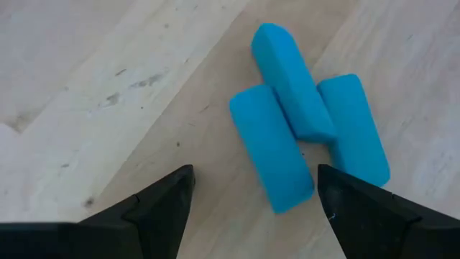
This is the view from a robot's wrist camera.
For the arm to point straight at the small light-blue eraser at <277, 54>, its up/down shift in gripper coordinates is 2 in up.
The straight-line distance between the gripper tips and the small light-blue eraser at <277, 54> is 2 in.
